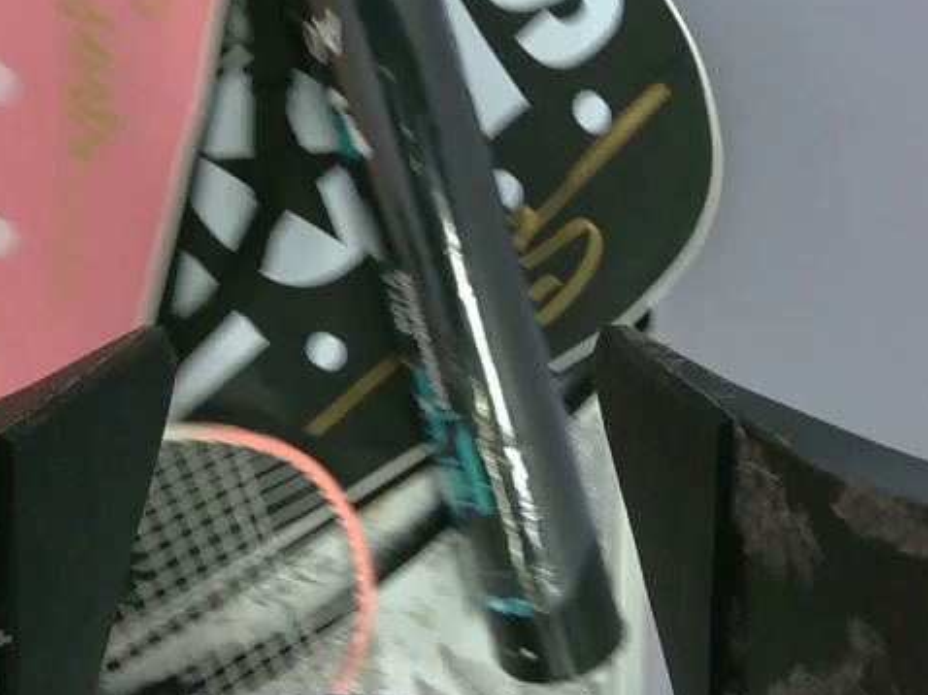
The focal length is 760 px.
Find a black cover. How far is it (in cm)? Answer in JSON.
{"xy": [612, 103], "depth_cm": 43.3}
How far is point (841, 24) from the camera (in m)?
0.399
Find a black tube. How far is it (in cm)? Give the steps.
Position in the image: (447, 261)
Endpoints: (390, 268), (509, 232)
Apparent size = √((509 − 390)² + (268 − 232)²) = 124 px
Physical size ≈ 5.5 cm
Depth = focal length × physical size / apparent size = 760 × 5.5 / 124 = 33.7 cm
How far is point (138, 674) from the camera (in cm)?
31.6
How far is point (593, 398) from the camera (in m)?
0.441
